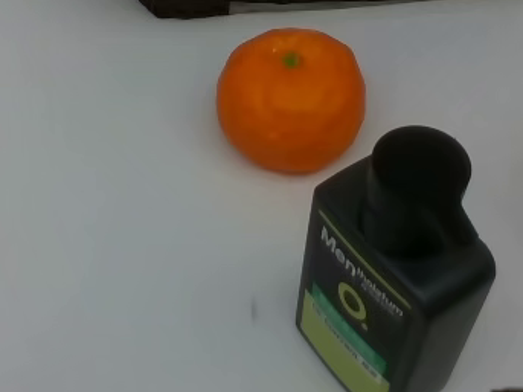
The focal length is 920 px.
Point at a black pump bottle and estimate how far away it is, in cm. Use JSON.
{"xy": [398, 269], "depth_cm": 31.6}
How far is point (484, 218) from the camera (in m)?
0.453
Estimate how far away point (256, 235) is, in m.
0.445
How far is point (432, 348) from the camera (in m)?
0.334
